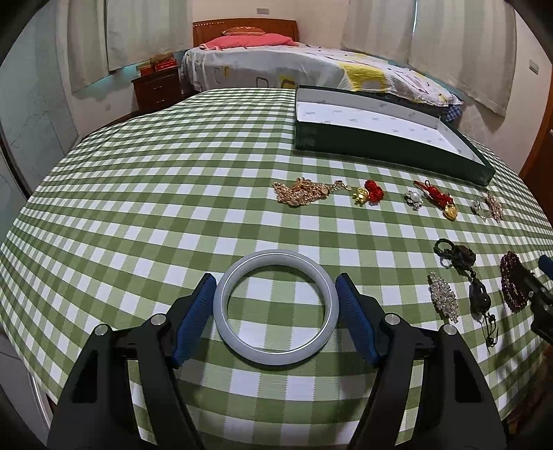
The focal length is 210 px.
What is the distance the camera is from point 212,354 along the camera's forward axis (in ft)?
0.319

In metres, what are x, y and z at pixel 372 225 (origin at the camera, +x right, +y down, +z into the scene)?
(0.077, 0.001, 0.161)

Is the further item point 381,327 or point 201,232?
point 201,232

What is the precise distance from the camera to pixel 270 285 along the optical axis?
12.8cm

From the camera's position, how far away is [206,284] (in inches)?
4.13

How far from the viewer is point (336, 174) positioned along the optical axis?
0.672 ft

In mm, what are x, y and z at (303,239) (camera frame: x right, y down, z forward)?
(19, 11, 152)

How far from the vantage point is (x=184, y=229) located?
155mm

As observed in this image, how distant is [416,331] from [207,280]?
10.4cm

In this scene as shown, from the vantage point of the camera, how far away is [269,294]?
124mm

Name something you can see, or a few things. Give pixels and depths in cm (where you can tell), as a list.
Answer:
- table (138,207): 17.1 cm
- pale jade bangle (274,306)

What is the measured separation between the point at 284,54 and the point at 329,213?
0.736 meters

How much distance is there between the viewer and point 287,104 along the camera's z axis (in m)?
0.353

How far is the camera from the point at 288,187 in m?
0.185

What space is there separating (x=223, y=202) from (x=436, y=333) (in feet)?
0.564

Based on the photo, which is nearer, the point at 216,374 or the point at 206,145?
the point at 216,374

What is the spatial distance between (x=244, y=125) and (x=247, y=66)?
780 millimetres

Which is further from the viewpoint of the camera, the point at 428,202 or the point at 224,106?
the point at 224,106
